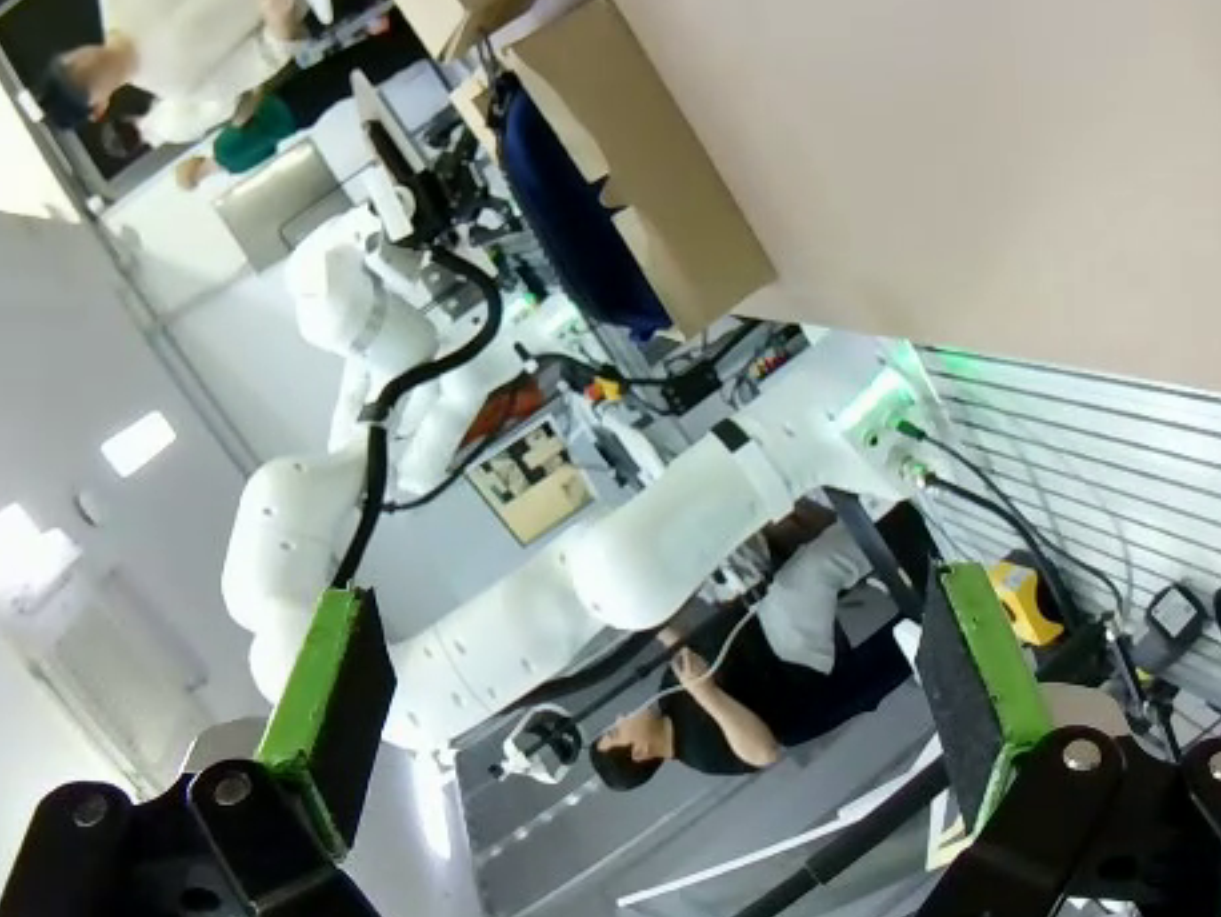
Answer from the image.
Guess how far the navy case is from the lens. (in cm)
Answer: 68.4 cm.
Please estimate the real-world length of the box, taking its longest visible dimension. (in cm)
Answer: 23.7 cm.
